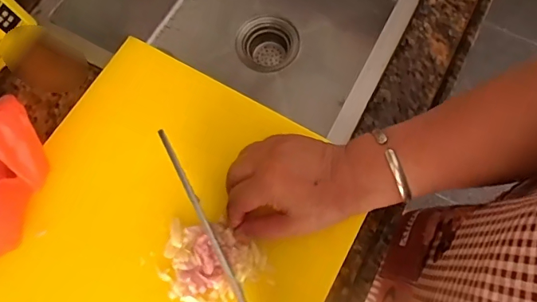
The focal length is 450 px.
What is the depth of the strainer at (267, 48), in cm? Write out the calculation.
Edges: (235, 44), (299, 44)
True size ≈ 12.0 cm
Size in pixels = 299 − 235 = 64 px
Distance = focal length × true size / size in pixels = 450 × 12.0 / 64 = 84.4 cm
